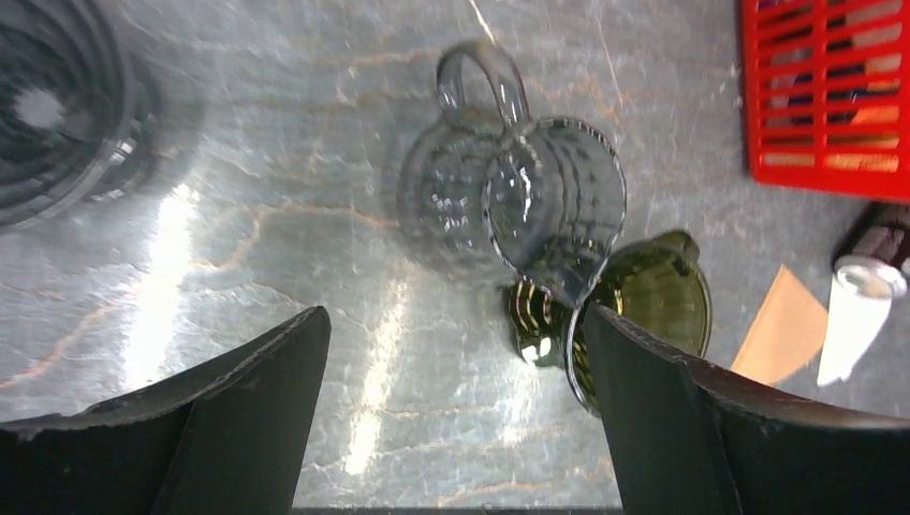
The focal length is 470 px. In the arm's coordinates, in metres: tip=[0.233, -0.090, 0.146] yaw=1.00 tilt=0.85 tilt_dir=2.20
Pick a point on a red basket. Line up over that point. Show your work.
Red basket: pixel (825, 69)
Where the gripper would land: (368, 268)
Offset right in the image: about 0.291 m
Offset up in the image: about 0.130 m
Image right, in the arm's axes = (cos(yaw), sin(yaw)) = (cos(1.00), sin(1.00)) = (0.540, 0.841)
Image up, in the arm's axes = (-sin(yaw), cos(yaw)) = (-0.841, 0.540)
Move = offset right * image right + offset up * image up = 0.291 * (0.540, 0.841) + 0.130 * (-0.841, 0.540) = (0.048, 0.315) m
New position = tip + move = (0.233, -0.090) + (0.048, 0.315) = (0.281, 0.225) m
Length of the move = sqrt(0.048^2 + 0.315^2) = 0.319 m
Lined up already (within 0.02 m)? 0.319 >= 0.02, so no
